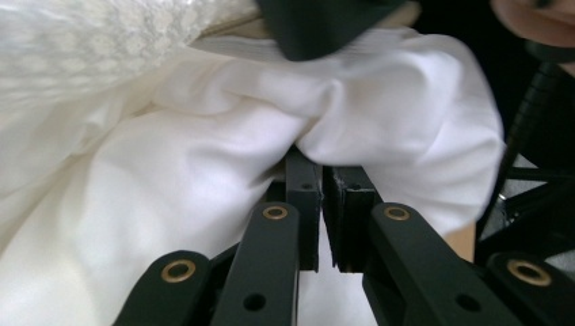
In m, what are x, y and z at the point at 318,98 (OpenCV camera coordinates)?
(0.010, -0.021, 0.096)

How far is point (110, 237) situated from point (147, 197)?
1.7 cm

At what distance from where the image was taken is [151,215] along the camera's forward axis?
0.307 feet

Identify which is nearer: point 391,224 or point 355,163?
point 391,224

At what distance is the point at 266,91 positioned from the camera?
9.3 cm

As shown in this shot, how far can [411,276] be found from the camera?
5.1 centimetres

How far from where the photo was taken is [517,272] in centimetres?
5.6

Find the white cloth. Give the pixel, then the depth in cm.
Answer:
(204, 169), 9.3 cm

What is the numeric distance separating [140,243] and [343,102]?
8.0 centimetres

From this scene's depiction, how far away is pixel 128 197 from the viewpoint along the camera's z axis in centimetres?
9.4

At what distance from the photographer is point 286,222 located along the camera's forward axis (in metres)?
0.069

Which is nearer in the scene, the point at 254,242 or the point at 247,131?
the point at 254,242

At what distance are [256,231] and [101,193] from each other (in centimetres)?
6.1

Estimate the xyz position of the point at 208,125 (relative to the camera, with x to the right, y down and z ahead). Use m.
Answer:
(-0.026, -0.012, 0.095)

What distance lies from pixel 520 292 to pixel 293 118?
0.236ft

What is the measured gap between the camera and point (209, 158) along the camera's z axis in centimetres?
9.3

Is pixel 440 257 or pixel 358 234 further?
pixel 358 234

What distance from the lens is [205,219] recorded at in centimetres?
9.4
